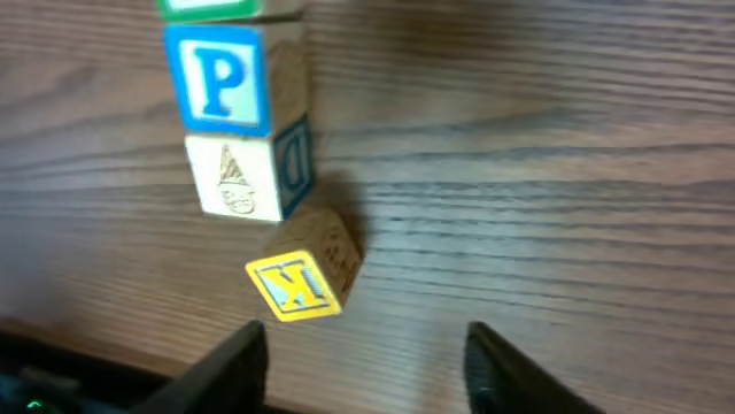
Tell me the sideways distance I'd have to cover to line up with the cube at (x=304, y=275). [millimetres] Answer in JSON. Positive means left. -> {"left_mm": 21}
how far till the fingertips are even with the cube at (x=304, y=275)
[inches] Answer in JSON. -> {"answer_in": 1.5}
